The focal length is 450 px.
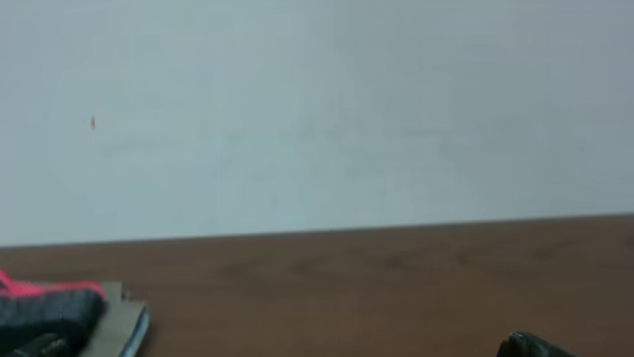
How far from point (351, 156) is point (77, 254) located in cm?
38.9

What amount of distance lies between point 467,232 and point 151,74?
0.473 meters

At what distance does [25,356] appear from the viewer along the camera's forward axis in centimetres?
7.4

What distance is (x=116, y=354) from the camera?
349mm

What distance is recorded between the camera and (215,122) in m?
0.582

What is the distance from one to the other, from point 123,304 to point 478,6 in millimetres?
534

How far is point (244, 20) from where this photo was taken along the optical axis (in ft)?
1.810

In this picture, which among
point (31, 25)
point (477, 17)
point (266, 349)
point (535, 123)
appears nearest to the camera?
point (266, 349)

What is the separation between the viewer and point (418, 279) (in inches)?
20.76

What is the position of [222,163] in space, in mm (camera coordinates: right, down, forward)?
(-127, -19, 600)

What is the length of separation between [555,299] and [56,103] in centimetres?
62.5

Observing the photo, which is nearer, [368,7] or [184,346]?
[184,346]

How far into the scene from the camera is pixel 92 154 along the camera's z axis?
574 mm

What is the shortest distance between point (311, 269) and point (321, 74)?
24.5 centimetres

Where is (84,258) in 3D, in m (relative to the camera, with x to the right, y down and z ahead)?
(-0.302, 0.104, 0.563)

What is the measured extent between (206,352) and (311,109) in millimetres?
326

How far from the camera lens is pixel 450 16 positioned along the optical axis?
0.583 m

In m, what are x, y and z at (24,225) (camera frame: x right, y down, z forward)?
(-0.403, 0.064, 0.593)

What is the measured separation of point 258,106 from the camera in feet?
1.915

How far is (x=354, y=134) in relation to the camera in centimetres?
61.2

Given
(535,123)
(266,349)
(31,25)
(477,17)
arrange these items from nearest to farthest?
(266,349), (31,25), (477,17), (535,123)

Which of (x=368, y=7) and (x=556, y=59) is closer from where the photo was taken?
(x=368, y=7)
